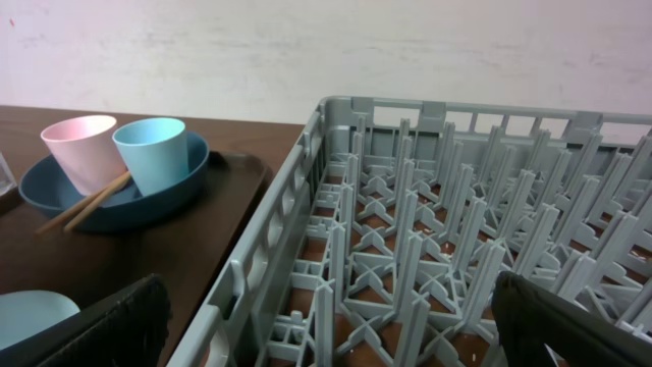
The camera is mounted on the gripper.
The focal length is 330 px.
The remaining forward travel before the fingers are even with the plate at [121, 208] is 0.214m.
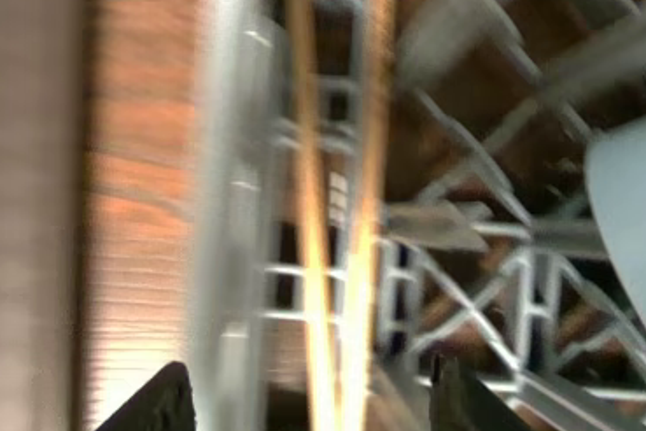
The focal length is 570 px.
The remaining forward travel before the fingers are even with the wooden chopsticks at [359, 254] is 0.102m.
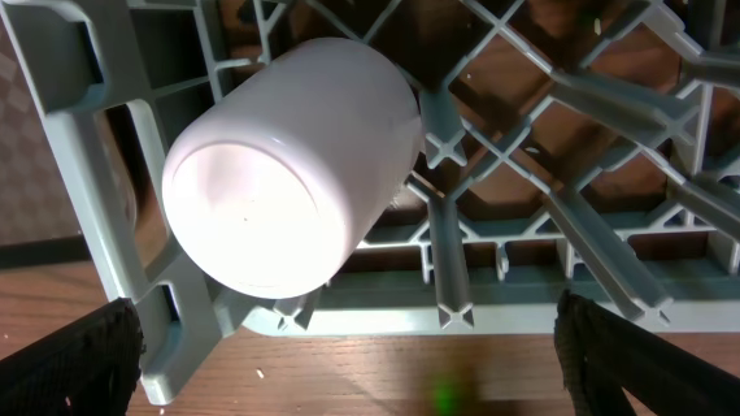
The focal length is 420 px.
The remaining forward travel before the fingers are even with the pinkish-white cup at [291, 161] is 0.021m.
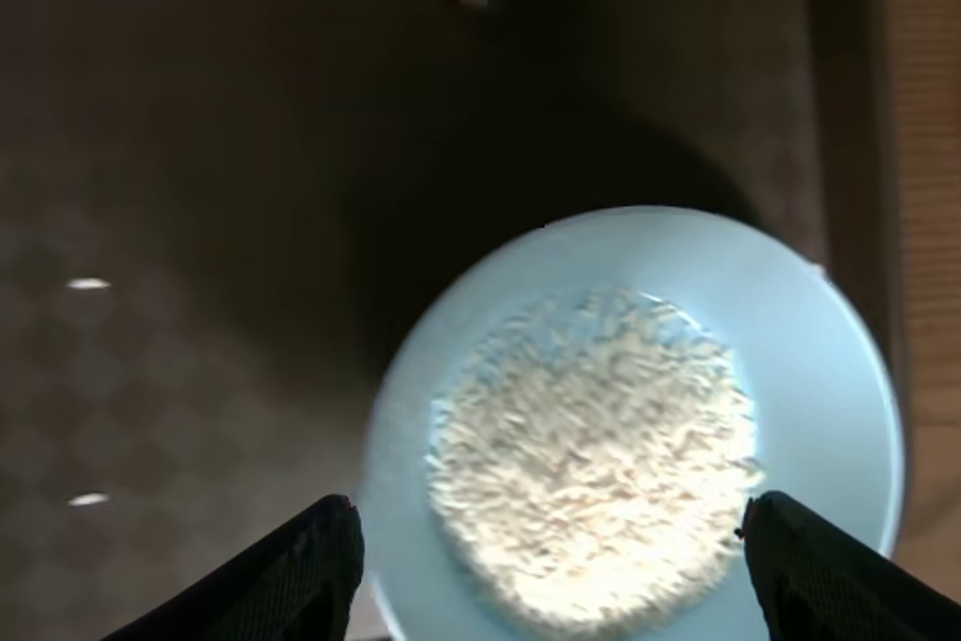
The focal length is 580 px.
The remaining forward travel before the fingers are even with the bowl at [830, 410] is 0.047m.
